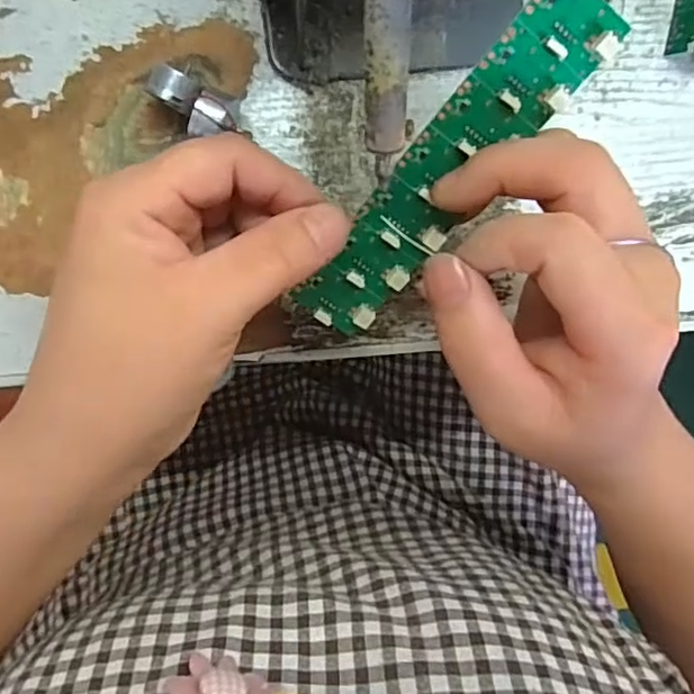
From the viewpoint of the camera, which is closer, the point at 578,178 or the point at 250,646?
the point at 578,178

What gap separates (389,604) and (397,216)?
14.5cm

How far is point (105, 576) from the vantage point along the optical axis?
389mm

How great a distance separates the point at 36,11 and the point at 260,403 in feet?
1.022

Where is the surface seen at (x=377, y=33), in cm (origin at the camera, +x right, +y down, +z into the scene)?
(0.8, -8.1, 15.6)

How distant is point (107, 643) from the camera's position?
8.88 inches

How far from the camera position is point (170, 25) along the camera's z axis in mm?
257

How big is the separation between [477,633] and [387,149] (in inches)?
6.65

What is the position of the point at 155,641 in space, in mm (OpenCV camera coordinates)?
(-67, 100, 226)

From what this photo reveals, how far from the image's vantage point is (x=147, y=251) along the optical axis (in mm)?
177

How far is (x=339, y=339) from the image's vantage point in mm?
269

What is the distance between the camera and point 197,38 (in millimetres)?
258

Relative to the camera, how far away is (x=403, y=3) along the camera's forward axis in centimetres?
15.3

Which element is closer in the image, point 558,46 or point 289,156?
point 558,46

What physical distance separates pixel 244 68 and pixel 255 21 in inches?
0.80

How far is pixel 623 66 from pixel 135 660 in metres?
0.301

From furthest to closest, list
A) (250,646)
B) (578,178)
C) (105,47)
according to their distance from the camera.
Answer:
(105,47)
(250,646)
(578,178)

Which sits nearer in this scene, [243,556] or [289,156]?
[289,156]

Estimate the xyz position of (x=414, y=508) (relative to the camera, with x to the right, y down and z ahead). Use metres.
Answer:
(0.040, 0.095, 0.393)

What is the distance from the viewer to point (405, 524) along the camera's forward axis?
1.080ft

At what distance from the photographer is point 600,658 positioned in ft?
0.789

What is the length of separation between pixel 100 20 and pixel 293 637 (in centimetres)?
25.6

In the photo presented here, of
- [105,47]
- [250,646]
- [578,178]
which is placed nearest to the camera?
[578,178]
